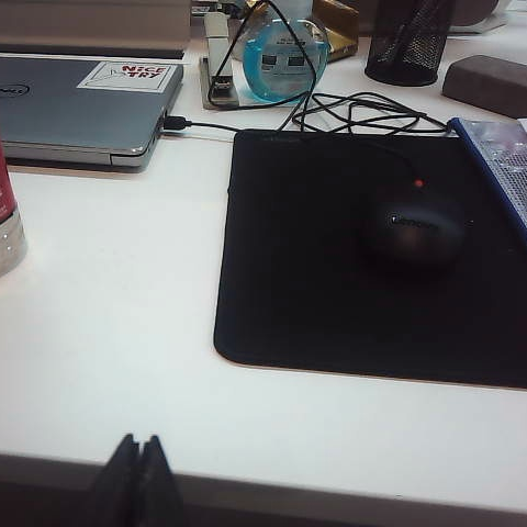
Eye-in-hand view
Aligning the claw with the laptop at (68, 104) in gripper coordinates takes 12 cm to the left and 4 cm down.
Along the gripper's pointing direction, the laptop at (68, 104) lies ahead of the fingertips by 42 cm.
